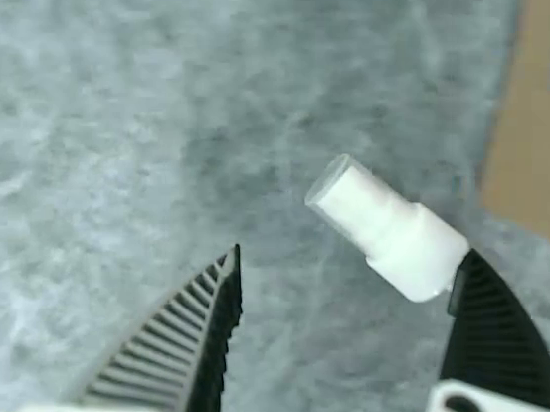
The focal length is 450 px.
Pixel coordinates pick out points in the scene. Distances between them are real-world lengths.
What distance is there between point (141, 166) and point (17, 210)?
0.123 feet

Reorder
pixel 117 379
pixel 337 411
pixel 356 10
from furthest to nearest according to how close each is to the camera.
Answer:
1. pixel 337 411
2. pixel 356 10
3. pixel 117 379

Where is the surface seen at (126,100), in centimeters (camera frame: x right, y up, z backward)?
(-4.1, 3.0, -12.8)

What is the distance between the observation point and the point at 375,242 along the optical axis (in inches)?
4.84

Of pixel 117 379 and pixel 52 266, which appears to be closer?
pixel 117 379

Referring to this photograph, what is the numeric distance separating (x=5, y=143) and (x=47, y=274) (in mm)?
39

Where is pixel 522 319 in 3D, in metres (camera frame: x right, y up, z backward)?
(0.055, -0.025, -0.098)

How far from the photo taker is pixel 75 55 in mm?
125

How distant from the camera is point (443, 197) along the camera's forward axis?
0.14 meters

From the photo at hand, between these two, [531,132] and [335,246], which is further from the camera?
[335,246]

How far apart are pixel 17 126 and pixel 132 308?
0.199 ft

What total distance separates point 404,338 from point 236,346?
0.05 meters

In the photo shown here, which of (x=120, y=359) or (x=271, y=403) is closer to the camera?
(x=120, y=359)

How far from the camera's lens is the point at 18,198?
0.13 m

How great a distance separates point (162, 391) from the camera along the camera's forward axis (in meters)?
0.08

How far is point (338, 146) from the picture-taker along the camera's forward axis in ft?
0.43

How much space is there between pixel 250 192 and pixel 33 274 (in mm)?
68

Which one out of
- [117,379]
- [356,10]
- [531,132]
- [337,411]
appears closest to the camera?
[117,379]

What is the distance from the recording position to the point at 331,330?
0.462 ft

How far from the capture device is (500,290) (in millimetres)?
107

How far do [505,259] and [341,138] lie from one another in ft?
0.21

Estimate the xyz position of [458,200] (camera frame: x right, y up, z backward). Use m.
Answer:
(0.056, 0.002, -0.135)

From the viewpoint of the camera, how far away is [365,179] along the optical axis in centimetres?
12.2
